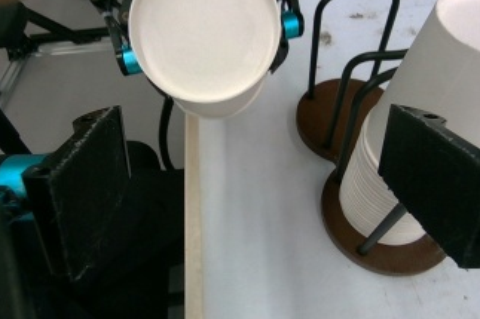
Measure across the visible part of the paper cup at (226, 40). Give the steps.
True span ≈ 5.2 cm
Opposite edges: (131, 40), (278, 40)
Span in pixels = 278 - 131 = 147 px
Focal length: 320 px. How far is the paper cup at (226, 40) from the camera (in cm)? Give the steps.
Distance from the camera = focal length * true span / span in pixels = 320 * 5.2 / 147 = 11.3 cm
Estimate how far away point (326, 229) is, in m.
0.273
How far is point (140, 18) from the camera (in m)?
0.114
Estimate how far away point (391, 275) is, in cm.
24.9
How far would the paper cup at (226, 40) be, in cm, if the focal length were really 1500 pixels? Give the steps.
Distance from the camera = focal length * true span / span in pixels = 1500 * 5.2 / 147 = 53.1 cm
